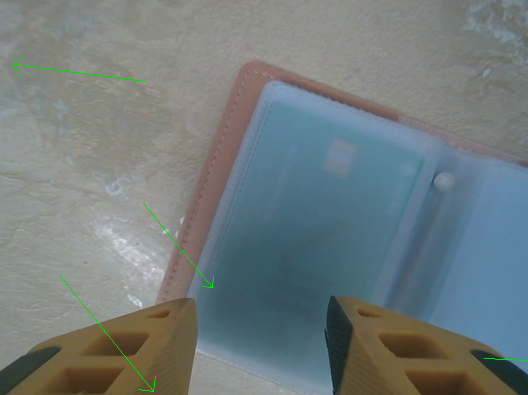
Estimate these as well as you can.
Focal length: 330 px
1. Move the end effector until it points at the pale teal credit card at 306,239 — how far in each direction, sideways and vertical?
13 mm to the right, then 11 mm up
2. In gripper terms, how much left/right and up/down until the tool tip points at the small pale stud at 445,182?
61 mm to the right, then 27 mm up
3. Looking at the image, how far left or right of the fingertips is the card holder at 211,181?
20 mm to the left
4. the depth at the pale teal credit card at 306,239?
~108 mm
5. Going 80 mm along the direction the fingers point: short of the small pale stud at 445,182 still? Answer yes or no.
no
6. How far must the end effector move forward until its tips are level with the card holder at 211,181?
~43 mm
